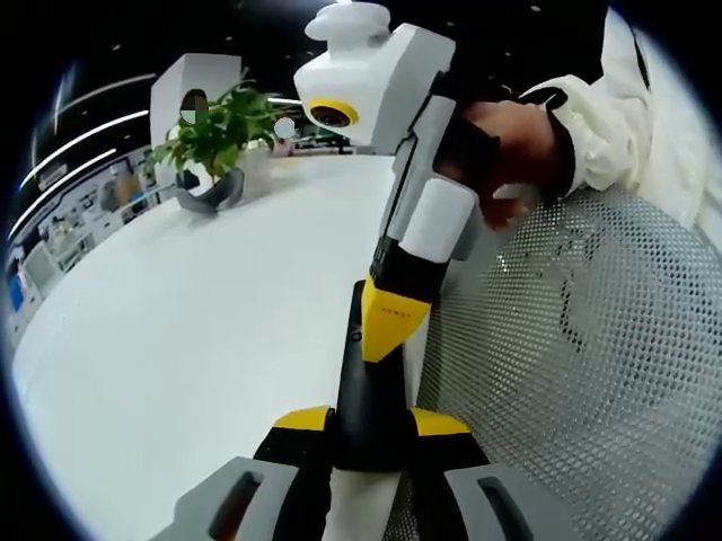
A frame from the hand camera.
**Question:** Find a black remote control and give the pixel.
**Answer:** (368, 383)

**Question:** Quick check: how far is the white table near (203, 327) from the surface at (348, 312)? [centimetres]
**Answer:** 13.8 cm.

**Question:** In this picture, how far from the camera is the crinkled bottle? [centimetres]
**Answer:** Not found.

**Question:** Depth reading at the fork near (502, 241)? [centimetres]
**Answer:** Not visible.

